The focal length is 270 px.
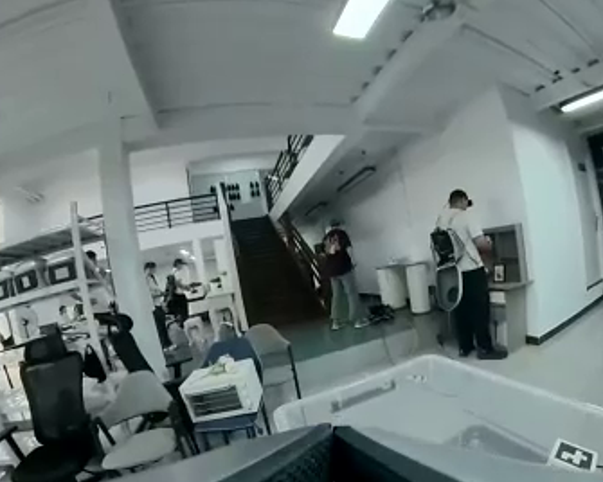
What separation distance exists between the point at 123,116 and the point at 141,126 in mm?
198

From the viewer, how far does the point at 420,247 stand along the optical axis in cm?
364.8

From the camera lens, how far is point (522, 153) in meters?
2.278

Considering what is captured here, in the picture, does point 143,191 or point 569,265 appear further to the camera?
point 143,191

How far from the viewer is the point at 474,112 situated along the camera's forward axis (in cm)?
262.0

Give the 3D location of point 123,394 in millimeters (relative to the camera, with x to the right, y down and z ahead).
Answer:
(-1094, 865, 1308)

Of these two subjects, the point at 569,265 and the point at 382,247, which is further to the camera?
the point at 382,247

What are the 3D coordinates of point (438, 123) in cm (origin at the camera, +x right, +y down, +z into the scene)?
(161.7, -149.4, 304.2)

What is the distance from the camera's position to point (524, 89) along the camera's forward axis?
7.770ft

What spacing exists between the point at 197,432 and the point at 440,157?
3722 millimetres

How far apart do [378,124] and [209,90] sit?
1720 mm

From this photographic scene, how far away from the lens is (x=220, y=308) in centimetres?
396.4

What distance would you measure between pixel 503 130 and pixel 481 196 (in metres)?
0.746

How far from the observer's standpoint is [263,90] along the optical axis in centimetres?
237.4

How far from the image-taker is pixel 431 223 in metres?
3.417

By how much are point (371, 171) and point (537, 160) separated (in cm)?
216.9

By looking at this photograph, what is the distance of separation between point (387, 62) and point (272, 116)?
3.750 feet

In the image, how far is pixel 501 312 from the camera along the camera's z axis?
7.156 feet

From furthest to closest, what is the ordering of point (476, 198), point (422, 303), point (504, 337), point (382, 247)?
point (382, 247) → point (422, 303) → point (476, 198) → point (504, 337)

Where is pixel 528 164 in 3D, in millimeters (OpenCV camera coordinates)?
(2285, -895, 2284)

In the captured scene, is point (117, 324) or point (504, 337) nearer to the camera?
point (117, 324)

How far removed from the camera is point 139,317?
203.7 cm

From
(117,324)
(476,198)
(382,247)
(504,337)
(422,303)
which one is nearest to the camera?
(117,324)
